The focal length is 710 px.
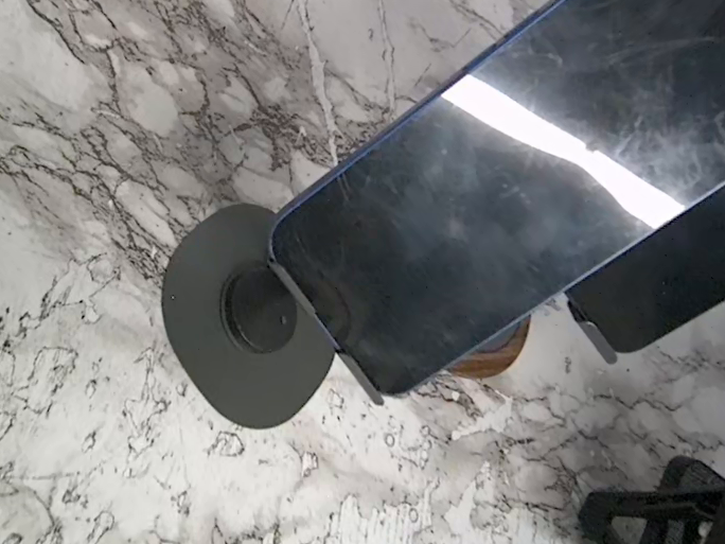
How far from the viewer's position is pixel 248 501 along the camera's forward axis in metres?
0.277

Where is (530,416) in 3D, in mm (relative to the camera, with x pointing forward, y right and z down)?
(397, 74, 63)

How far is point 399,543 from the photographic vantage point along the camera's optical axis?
1.066 feet

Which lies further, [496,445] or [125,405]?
[496,445]

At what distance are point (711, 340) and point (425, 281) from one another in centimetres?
34.7

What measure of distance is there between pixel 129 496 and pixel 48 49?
157 mm

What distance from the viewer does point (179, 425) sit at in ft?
0.861

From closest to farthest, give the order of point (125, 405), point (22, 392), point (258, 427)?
point (22, 392) < point (125, 405) < point (258, 427)

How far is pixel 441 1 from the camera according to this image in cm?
41.7

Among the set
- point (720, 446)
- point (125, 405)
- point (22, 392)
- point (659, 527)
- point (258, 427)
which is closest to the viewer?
point (22, 392)

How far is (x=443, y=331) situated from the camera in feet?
0.791

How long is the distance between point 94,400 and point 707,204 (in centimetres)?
23.9

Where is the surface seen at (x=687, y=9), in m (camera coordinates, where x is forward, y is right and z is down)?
(0.223, 0.084, -0.069)

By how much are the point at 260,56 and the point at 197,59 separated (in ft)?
0.113

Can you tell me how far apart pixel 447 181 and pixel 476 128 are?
0.016m

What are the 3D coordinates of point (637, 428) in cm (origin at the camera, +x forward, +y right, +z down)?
(45.5, 13.7, 7.5)

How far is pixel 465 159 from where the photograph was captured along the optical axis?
22.6 cm

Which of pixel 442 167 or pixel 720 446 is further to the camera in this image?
pixel 720 446

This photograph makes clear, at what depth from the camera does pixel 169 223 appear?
10.71 inches

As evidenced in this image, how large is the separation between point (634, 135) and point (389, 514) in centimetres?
17.3

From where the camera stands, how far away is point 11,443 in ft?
0.715

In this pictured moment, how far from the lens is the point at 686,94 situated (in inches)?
9.03

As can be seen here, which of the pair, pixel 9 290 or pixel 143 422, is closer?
pixel 9 290
